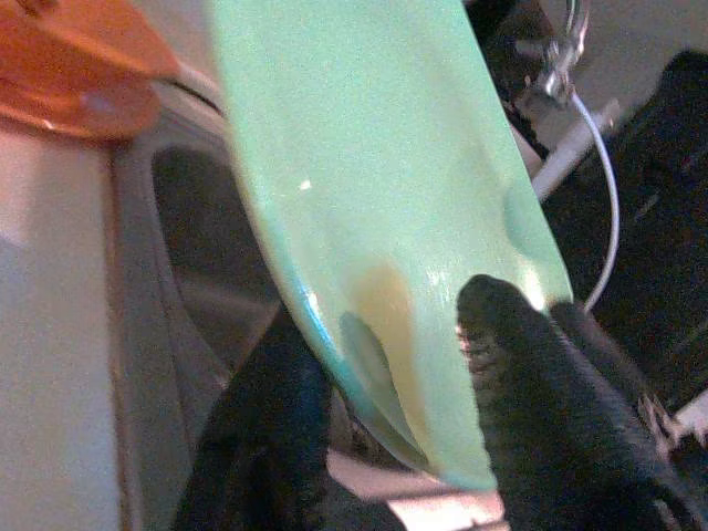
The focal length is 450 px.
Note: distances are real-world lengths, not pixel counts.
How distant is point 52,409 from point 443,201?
14.9cm

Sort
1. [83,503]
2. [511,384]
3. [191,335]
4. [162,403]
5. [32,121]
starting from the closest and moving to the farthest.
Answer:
[511,384], [83,503], [162,403], [191,335], [32,121]

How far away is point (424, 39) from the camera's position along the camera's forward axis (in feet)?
0.646

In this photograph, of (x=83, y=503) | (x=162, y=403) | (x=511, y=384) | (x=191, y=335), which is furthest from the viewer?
(x=191, y=335)

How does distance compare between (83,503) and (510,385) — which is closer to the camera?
(510,385)

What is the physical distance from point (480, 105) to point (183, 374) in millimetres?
188

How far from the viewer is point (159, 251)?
24.3 cm

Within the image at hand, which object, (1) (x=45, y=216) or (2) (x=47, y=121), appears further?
(2) (x=47, y=121)

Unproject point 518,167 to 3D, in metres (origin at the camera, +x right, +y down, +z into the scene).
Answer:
(0.086, -0.053, 0.239)

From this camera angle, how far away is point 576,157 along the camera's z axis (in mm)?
578

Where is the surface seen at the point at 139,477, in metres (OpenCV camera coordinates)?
(-0.066, 0.063, 0.134)

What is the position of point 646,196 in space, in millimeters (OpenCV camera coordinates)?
(350, -86, 536)

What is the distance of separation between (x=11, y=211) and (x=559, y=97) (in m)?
0.433

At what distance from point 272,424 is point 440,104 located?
172 millimetres

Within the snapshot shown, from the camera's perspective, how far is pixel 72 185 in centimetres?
23.9

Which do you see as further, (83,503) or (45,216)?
(45,216)

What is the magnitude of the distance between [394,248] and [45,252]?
0.496ft

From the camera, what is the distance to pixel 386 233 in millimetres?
135

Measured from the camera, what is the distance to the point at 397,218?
14.4cm

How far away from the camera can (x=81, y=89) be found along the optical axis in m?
0.274

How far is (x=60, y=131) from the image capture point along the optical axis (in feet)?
0.843

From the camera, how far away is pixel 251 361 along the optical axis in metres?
0.068

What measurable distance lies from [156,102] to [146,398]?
0.847 ft
